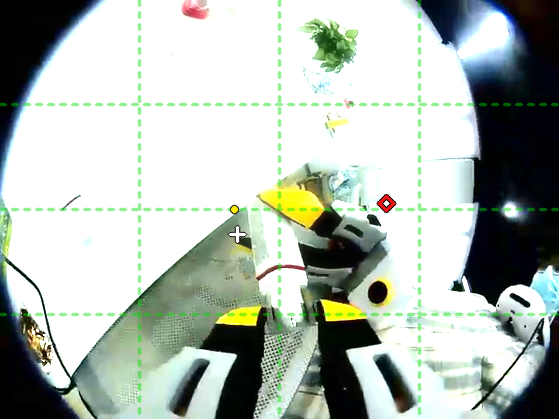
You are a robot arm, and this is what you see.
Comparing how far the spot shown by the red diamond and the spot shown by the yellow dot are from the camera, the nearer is the spot shown by the yellow dot.
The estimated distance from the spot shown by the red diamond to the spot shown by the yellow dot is 2.531 m.
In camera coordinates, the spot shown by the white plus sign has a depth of 0.301 m.
